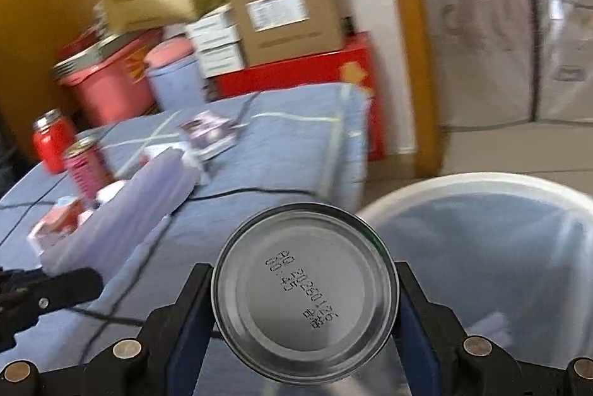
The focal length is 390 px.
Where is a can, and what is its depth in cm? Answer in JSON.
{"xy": [305, 282], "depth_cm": 10.4}
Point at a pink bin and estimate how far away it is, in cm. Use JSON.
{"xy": [105, 74], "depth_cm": 93.7}
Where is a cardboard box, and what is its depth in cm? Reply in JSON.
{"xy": [284, 9], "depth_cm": 84.5}
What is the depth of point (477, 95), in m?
1.275
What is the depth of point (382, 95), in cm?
107.6
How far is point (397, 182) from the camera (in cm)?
119.4
